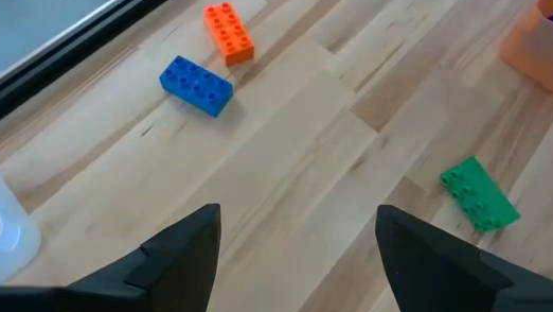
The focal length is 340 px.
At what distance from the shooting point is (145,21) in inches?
14.66

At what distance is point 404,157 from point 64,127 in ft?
1.07

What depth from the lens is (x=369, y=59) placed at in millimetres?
376

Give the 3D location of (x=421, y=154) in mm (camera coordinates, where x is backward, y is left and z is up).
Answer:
(-337, -142, 1)

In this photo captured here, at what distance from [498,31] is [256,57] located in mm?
291

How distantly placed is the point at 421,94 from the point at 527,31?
0.12 metres

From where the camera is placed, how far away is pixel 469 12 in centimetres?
41.6

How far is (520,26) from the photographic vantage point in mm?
359

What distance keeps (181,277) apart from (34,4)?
70.08 inches

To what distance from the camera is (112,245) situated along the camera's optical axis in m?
0.28

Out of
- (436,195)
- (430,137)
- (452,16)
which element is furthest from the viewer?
(452,16)

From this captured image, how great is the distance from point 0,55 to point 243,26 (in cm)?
140.3

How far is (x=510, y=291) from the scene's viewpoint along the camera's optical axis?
58 mm

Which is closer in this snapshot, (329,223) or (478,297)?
(478,297)

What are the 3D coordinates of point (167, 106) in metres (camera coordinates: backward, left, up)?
(-0.336, 0.106, 0.048)

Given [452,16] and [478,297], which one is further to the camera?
[452,16]

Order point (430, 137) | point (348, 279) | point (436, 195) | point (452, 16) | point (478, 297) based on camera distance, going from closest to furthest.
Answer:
point (478, 297) → point (348, 279) → point (436, 195) → point (430, 137) → point (452, 16)

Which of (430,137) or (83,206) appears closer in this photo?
(83,206)

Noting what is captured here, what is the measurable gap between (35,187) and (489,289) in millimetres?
344

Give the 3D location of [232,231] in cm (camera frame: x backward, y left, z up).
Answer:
(-29.5, 3.8, -6.5)

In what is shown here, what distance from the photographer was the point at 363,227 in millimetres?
305

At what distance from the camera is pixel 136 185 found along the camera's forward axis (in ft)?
1.00

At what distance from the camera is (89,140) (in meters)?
0.32
